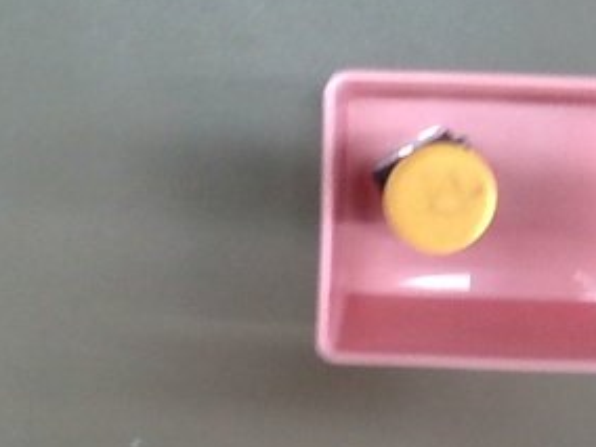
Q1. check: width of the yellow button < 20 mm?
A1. no

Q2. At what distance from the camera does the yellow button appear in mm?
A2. 286

